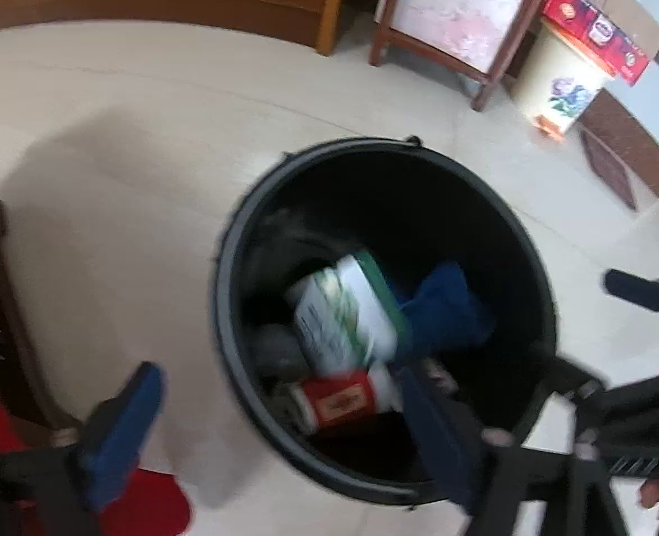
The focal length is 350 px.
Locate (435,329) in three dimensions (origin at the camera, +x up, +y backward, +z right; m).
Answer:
(-0.054, -0.294, 0.096)

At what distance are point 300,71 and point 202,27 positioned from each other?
13.72 inches

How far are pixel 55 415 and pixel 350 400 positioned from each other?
29.4cm

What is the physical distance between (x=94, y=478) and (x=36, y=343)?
43.5cm

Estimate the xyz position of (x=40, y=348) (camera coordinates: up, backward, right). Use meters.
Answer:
(-0.108, -0.328, -0.380)

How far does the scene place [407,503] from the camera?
143mm

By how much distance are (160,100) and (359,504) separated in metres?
0.750

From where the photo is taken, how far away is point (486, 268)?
28.7cm

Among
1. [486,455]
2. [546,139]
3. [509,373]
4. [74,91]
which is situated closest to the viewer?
[486,455]

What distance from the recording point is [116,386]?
0.340 meters

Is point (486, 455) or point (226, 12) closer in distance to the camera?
point (486, 455)

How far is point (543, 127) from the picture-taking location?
772mm

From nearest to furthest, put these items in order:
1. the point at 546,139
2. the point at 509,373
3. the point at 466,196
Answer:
the point at 509,373 < the point at 466,196 < the point at 546,139

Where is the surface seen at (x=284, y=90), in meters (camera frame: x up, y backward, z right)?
(0.359, -0.626, -0.080)

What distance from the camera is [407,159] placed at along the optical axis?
25.7cm

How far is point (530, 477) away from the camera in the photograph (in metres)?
0.062

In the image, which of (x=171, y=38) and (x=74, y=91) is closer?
(x=74, y=91)

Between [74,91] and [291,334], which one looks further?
[74,91]

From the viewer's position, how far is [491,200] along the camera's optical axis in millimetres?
254

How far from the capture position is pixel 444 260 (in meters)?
0.329

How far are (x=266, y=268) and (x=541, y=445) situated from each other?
1.654 feet

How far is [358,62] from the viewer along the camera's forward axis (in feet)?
2.411

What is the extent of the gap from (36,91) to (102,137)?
358 mm
